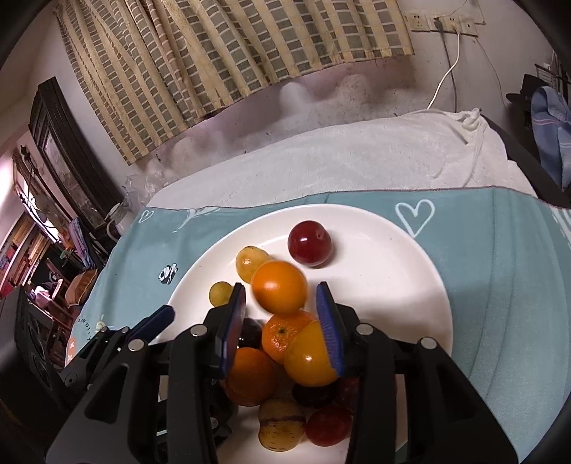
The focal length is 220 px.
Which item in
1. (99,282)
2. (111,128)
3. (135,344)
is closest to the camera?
(135,344)

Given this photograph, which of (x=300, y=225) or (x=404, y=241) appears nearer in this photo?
(x=404, y=241)

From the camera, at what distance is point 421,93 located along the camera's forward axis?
612mm

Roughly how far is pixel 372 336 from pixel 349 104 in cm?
89.6

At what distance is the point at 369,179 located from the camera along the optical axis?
0.887 feet

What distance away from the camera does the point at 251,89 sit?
2.121 feet

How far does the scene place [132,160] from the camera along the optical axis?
3.244 ft

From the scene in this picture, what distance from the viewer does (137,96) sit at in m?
0.74

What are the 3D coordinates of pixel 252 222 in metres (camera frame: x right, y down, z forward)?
(-0.035, -0.012, 0.247)

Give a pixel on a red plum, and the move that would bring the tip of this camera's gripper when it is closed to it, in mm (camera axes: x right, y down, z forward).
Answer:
[309, 243], offset (22, -27, 58)

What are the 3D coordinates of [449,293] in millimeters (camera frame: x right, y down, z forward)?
(128, 46, 127)

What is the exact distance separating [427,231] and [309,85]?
786mm

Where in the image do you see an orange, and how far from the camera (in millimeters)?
(279,287), 134 millimeters

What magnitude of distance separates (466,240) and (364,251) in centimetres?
9.8

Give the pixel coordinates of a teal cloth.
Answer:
[500,268]

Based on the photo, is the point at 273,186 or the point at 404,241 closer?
the point at 404,241

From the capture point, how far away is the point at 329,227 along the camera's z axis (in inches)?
8.41

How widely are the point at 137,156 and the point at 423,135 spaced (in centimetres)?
129.1

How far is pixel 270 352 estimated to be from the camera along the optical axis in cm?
14.0

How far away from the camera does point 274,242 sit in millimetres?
238
